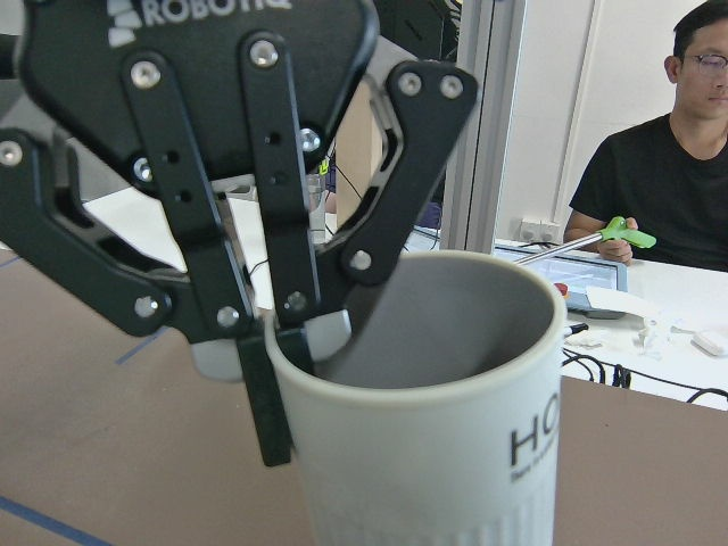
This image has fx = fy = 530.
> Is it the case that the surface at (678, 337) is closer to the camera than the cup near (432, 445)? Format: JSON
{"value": false}
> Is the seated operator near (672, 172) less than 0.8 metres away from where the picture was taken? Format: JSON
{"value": false}
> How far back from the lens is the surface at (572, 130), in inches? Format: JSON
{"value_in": 89.7}
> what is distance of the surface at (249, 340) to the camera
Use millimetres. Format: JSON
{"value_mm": 150}
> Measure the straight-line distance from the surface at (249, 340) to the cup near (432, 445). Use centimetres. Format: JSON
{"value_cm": 6.0}
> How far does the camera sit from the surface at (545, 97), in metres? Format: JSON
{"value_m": 2.265}
